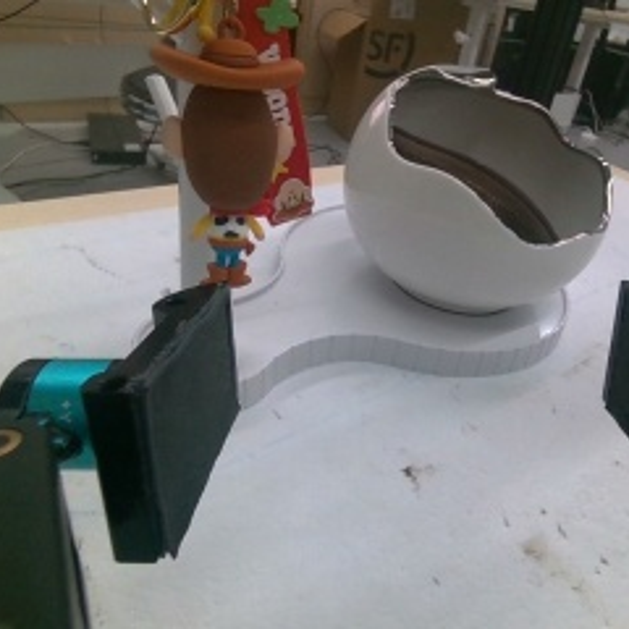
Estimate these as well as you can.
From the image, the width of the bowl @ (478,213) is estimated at 13 centimeters.
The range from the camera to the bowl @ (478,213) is 23 centimeters.
